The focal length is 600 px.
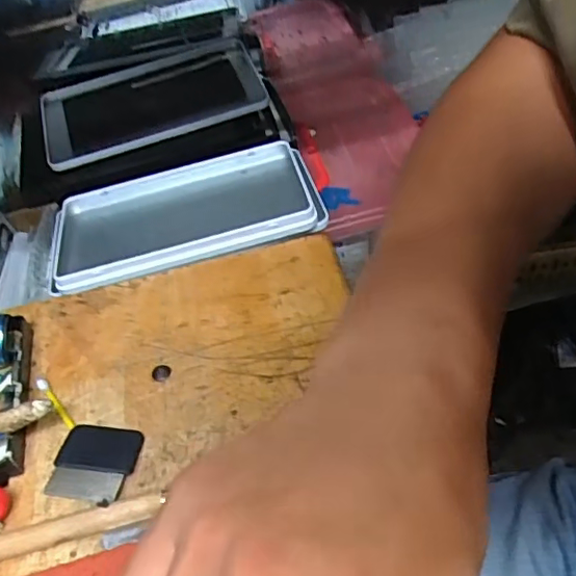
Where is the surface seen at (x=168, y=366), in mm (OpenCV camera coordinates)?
(-67, 44, 335)

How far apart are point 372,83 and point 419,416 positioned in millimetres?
440

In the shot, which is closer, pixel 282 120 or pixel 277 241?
pixel 277 241

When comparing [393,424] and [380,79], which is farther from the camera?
[380,79]

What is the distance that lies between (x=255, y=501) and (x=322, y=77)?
1.545 ft

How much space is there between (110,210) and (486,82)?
284 mm

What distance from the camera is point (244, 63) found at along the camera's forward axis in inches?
19.71

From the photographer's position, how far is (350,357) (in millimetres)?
201

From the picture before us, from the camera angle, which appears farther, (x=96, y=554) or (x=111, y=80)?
(x=111, y=80)

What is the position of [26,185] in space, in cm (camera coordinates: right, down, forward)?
(-19.9, -7.8, 45.6)

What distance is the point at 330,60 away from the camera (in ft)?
1.851

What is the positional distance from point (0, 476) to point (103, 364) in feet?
0.252

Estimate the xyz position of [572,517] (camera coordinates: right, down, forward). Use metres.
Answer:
(0.190, 0.153, 0.401)

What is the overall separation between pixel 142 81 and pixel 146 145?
7.3cm

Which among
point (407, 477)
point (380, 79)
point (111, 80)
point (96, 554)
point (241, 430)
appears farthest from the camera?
point (380, 79)

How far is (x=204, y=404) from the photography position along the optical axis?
31.4cm

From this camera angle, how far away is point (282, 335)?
33.7 cm

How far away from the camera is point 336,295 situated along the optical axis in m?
0.350

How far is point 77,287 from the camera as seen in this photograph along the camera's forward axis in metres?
0.387

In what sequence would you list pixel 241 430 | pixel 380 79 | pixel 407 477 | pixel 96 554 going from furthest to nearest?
pixel 380 79, pixel 241 430, pixel 96 554, pixel 407 477

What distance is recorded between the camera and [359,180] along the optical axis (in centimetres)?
48.1

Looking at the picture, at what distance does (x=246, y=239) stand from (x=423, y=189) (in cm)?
15.6

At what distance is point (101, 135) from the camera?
0.464m
